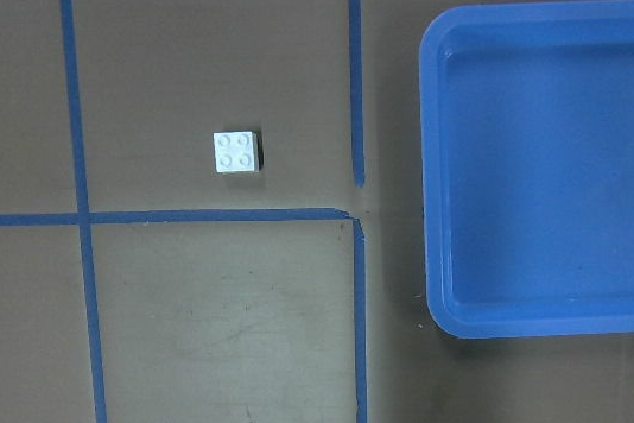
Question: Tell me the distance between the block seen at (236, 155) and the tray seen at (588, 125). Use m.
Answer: Roughly 0.299 m

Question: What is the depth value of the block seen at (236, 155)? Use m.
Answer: Roughly 0.464 m

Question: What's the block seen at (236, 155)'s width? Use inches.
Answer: Roughly 1.4 in

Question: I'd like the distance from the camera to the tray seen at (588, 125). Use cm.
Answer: Roughly 46.9 cm

